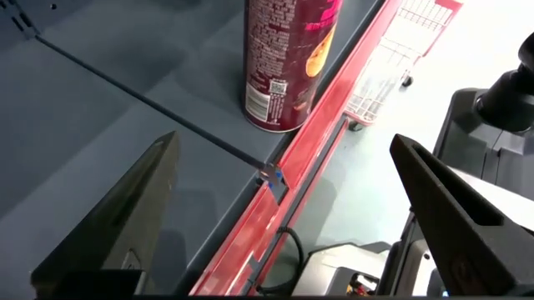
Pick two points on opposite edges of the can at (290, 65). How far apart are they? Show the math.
Physical span ≈ 5.9 cm
Opposite edges: (245, 64), (323, 66)
Apparent span = √((323 - 245)² + (66 - 64)²) = 78 px
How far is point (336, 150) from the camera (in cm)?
138.9
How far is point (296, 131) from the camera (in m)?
0.263
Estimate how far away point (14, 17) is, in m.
0.275
